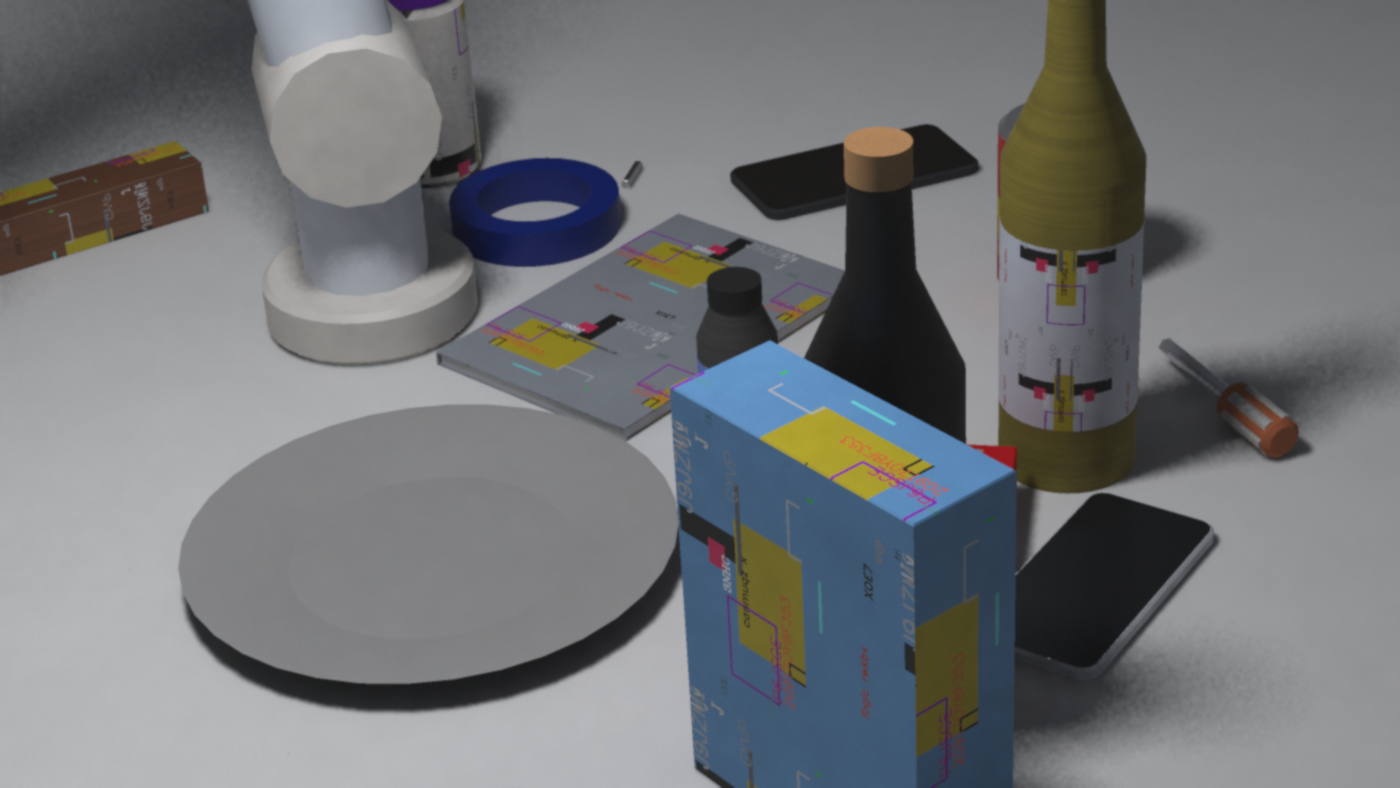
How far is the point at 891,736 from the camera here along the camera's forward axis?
1.12 metres

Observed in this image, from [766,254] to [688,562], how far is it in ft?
1.72

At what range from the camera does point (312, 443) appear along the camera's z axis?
1511mm

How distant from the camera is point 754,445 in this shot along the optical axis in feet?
3.69

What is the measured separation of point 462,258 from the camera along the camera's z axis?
1.66 meters

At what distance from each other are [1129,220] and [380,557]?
1.429ft

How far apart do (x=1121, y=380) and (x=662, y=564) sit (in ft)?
0.88

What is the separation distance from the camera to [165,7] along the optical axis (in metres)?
2.13

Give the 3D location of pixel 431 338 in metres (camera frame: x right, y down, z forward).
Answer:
(-0.164, -0.034, 1.623)

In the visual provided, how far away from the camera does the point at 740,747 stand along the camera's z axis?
122.7cm

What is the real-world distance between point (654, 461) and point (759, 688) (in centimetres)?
33.1

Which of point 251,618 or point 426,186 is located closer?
point 251,618

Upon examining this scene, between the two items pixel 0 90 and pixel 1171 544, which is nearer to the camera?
pixel 1171 544

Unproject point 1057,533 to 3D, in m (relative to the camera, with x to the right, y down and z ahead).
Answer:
(0.189, 0.074, 1.410)

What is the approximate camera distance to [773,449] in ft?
3.66

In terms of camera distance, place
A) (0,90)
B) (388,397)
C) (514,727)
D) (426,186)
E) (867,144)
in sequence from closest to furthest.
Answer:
1. (867,144)
2. (514,727)
3. (388,397)
4. (426,186)
5. (0,90)

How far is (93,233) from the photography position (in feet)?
5.80
